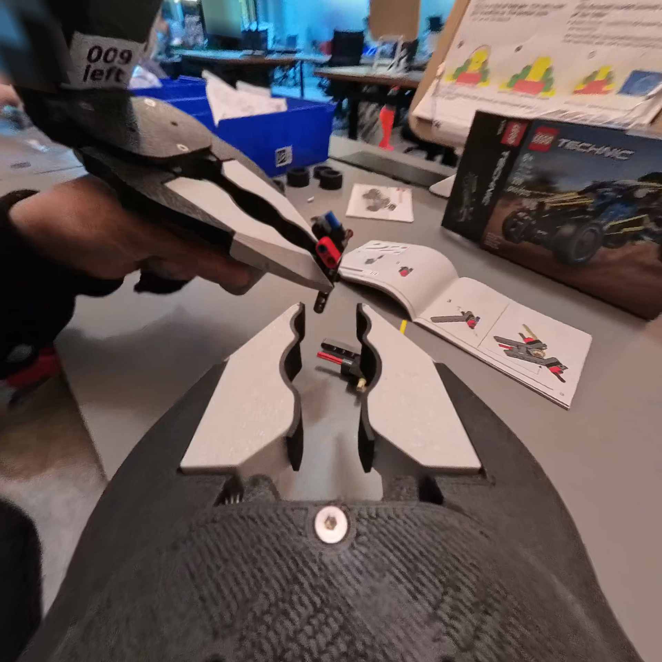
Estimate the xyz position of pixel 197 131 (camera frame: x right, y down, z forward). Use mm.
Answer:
(-83, -124, 172)

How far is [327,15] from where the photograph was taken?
4.457 metres

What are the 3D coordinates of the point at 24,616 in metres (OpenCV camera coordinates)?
(-0.168, 0.156, 0.152)

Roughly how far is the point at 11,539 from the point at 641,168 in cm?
54.9

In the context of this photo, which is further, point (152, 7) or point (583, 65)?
point (583, 65)

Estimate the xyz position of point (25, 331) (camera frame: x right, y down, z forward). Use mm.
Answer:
(-226, 0, 205)

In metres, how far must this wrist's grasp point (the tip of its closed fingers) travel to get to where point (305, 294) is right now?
0.152

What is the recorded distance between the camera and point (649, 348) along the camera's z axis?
0.259m

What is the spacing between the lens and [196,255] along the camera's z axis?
165mm

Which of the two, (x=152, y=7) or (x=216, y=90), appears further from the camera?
(x=216, y=90)

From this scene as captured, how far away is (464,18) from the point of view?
1.318 ft

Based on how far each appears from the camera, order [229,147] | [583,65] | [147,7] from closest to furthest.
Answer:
[147,7]
[229,147]
[583,65]

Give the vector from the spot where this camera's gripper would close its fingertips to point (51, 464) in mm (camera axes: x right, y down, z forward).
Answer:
(-232, 125, 78)

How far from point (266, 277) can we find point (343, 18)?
6.331 meters

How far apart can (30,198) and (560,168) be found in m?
0.440

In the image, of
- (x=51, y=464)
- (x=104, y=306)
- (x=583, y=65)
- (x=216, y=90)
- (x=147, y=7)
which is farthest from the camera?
(x=216, y=90)

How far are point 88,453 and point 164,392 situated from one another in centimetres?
10.1

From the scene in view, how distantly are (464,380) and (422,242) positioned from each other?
0.231m

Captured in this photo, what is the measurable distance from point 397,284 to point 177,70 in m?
4.587

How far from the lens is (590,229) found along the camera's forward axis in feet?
0.931

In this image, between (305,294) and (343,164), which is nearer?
(305,294)

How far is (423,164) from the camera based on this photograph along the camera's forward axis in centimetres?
64.6

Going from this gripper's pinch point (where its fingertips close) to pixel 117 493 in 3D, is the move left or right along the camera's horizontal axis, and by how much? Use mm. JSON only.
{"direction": "left", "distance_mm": 44}

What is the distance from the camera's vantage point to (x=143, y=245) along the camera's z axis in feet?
0.526

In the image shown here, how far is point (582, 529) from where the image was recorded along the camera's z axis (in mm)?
159

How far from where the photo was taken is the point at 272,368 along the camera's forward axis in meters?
0.090

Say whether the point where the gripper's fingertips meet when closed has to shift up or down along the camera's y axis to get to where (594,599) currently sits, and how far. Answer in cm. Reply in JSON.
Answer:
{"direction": "down", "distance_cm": 5.7}
